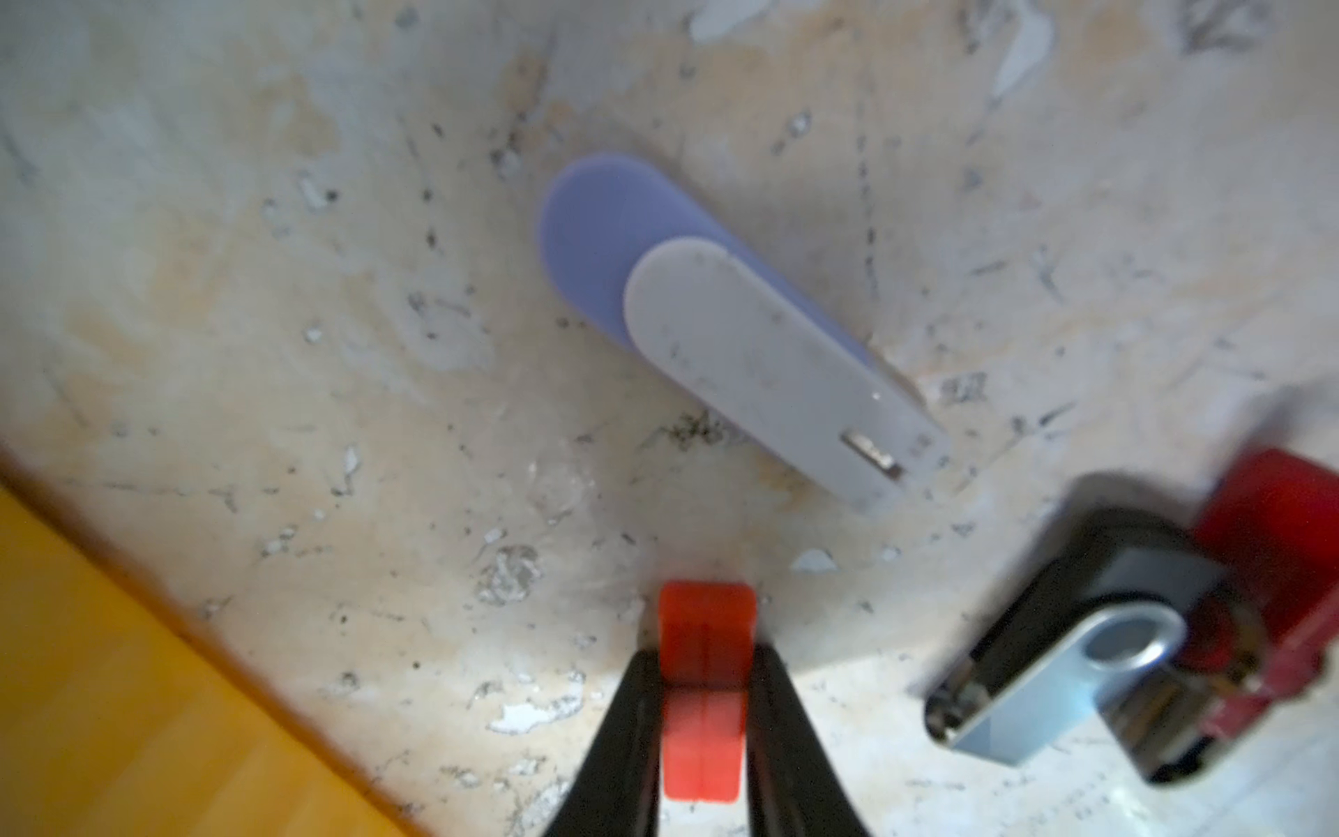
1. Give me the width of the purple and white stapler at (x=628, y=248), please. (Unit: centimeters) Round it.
2 centimetres
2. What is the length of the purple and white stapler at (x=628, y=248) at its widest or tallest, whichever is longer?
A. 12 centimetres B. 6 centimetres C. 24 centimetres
B
